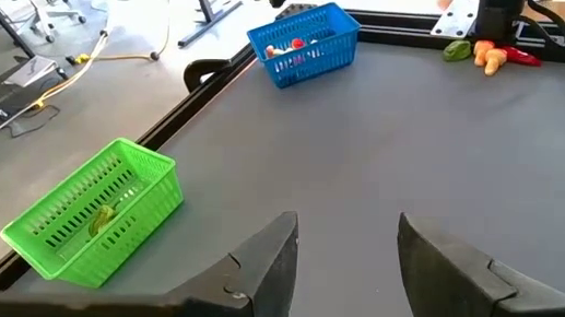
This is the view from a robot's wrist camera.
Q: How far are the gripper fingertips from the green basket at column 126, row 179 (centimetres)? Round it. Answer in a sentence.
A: From the end effector fingertips to the green basket at column 126, row 179 it is 41 centimetres.
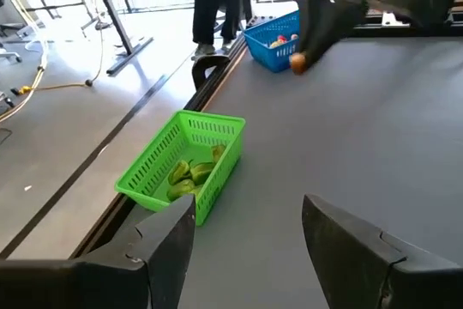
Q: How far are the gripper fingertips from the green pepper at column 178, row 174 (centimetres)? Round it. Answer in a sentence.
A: From the end effector fingertips to the green pepper at column 178, row 174 it is 27 centimetres.
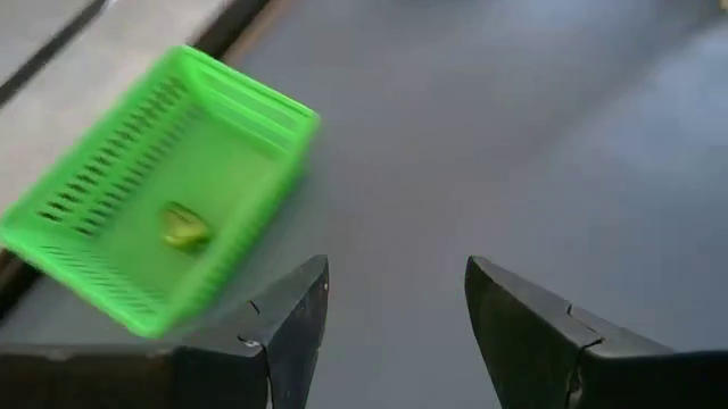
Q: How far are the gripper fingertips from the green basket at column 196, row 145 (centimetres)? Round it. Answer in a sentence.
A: From the end effector fingertips to the green basket at column 196, row 145 it is 22 centimetres.
